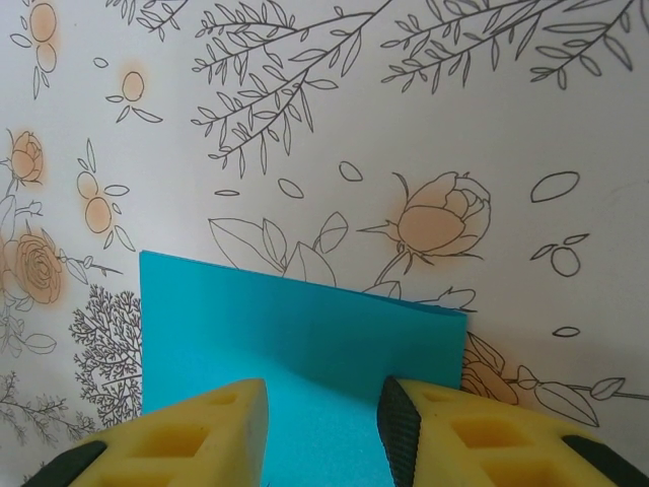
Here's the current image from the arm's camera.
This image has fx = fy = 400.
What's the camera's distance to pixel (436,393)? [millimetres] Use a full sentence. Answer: The range from the camera to pixel (436,393) is 79 mm.
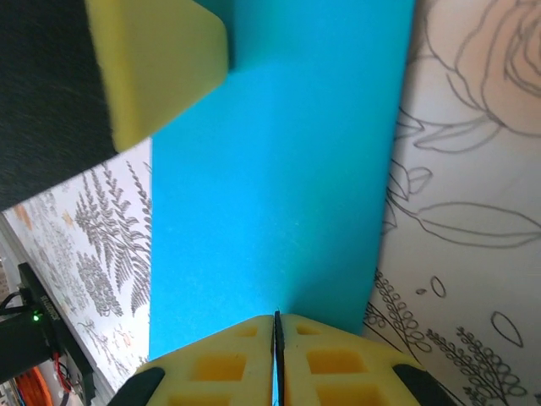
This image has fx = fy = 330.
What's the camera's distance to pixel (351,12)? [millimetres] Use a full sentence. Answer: The range from the camera to pixel (351,12) is 64 mm.
